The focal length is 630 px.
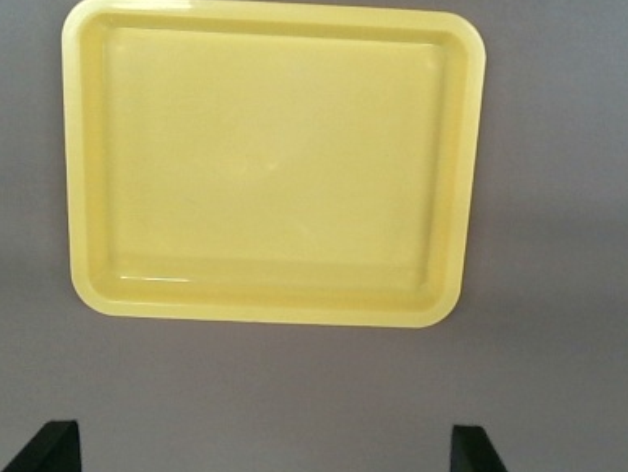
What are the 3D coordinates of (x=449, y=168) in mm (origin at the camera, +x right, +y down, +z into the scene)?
(113, -56, 522)

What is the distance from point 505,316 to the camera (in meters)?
0.58

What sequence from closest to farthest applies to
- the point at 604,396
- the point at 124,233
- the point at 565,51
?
the point at 565,51 → the point at 124,233 → the point at 604,396

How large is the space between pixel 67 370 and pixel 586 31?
0.55 meters

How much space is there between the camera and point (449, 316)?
1.894 ft

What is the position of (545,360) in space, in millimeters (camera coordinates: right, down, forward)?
(217, 116, 591)

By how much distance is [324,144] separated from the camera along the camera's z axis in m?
0.54

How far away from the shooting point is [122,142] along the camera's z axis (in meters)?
0.53

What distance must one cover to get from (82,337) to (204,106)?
0.24 metres

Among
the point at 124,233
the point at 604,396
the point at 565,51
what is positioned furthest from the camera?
the point at 604,396

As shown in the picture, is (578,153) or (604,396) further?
(604,396)

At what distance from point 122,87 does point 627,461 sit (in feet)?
1.93

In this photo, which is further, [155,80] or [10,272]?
[10,272]

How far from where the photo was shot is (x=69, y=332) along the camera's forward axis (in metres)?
0.58

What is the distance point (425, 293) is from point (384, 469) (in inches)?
7.41

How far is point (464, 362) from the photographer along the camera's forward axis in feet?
1.94

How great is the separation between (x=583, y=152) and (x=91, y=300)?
44.1 centimetres

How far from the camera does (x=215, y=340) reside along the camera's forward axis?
582 mm

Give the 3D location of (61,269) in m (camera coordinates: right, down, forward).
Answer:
(-0.226, 0.029, 0.563)

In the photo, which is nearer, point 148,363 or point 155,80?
point 155,80

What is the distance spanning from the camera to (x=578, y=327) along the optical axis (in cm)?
58.3

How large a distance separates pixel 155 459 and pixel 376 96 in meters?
0.40

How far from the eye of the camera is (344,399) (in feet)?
1.97
